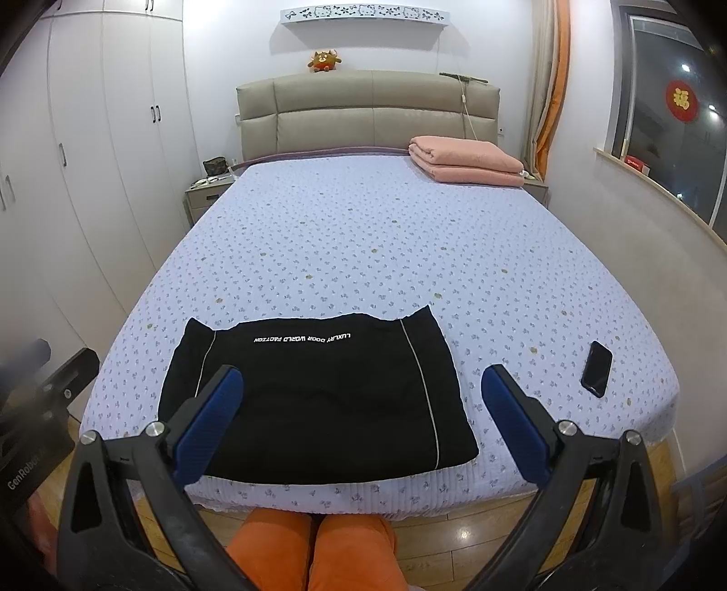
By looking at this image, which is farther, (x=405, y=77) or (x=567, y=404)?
(x=405, y=77)

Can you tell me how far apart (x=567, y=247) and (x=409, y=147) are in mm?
1213

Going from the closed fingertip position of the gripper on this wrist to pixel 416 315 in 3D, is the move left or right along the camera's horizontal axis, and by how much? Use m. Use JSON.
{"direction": "right", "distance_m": 0.111}

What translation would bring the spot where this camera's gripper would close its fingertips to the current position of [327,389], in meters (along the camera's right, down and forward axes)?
(-0.049, 0.111, 0.278)

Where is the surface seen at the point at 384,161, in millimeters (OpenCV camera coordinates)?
(160, -826, 1616)

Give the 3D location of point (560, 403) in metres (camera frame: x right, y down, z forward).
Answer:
(0.417, 0.231, 0.433)

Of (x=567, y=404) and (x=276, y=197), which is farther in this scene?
(x=276, y=197)

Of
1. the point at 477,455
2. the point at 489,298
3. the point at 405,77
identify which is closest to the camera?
the point at 477,455

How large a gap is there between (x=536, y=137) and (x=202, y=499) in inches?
106.32

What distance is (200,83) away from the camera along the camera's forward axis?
146.8cm

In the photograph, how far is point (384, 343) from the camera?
47.6 cm

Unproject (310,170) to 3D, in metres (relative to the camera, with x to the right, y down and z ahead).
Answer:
(-0.285, -0.716, 1.507)

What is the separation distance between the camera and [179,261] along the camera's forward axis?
0.842 meters

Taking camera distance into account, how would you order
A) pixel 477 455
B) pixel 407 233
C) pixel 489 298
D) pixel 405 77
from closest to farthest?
pixel 477 455
pixel 489 298
pixel 407 233
pixel 405 77

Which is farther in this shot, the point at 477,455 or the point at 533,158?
the point at 533,158

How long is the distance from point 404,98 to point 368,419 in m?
1.921

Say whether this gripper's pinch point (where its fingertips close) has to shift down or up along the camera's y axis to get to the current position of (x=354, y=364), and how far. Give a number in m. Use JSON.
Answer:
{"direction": "down", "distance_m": 0.079}

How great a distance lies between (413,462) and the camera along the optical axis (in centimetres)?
33.7

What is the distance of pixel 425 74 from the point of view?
1469 mm

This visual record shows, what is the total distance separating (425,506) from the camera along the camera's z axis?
12.40 inches

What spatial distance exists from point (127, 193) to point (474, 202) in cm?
191.1

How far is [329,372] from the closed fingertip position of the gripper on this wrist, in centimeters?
31.2

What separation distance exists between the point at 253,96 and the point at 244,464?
2.055m

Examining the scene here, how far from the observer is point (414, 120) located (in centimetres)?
161.2

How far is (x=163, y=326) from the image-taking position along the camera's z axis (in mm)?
619

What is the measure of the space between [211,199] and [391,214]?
1.547m

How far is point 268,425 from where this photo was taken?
35.4cm
